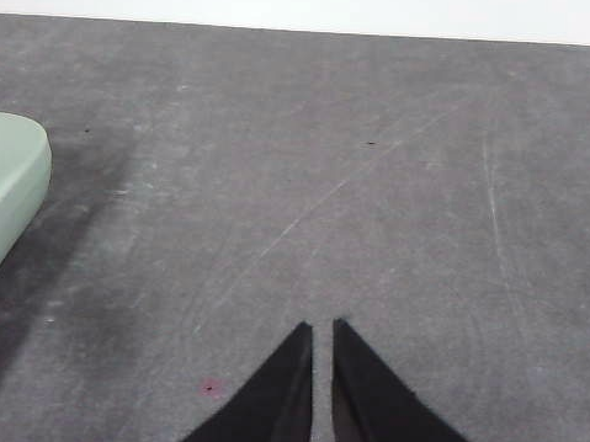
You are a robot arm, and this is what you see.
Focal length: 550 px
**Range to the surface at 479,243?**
34.7 cm

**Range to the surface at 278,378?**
9.5 cm

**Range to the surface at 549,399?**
25.2 cm

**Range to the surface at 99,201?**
36.7 cm

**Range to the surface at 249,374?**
25.9 cm

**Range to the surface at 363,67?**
59.3 cm

